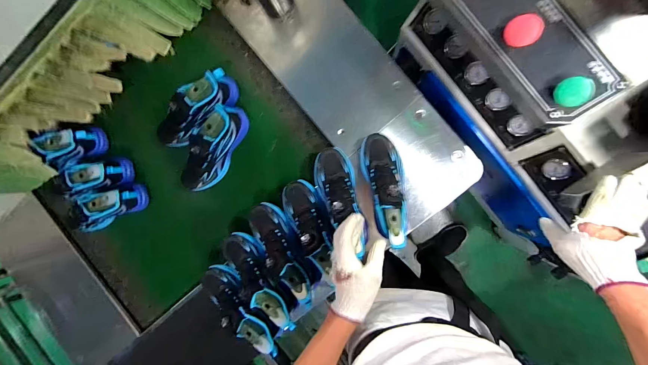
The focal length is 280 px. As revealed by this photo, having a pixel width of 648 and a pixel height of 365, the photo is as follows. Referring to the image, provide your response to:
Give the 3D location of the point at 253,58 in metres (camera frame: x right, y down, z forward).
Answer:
(-0.185, -0.328, 0.738)

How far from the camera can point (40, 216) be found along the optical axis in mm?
886

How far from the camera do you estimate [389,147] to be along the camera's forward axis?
25.06 inches

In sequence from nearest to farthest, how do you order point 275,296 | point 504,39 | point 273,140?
1. point 504,39
2. point 275,296
3. point 273,140

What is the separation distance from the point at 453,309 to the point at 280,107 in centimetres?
59.6

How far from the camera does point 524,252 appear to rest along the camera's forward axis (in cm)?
122.1

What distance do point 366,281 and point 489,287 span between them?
1202mm

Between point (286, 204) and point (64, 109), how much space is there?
0.590m

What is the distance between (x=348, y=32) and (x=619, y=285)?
683 mm

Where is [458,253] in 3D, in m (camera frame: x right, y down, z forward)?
(0.622, 0.327, 1.291)

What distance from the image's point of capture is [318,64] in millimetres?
709

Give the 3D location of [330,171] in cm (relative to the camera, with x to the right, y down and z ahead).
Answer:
(1.5, -2.6, 65.4)

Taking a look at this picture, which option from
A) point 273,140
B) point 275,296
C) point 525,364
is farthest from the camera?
point 525,364

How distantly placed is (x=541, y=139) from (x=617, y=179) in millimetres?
218

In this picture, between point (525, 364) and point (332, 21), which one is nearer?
point (332, 21)

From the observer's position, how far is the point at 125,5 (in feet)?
1.946

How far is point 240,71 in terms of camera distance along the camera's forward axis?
0.753 m

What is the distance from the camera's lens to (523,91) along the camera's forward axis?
43.0cm

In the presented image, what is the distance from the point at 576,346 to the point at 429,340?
1261 mm

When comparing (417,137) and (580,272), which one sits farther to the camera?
(417,137)

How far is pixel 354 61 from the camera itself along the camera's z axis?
2.251 feet

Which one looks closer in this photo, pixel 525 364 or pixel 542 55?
pixel 542 55

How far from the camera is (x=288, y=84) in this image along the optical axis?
2.364ft
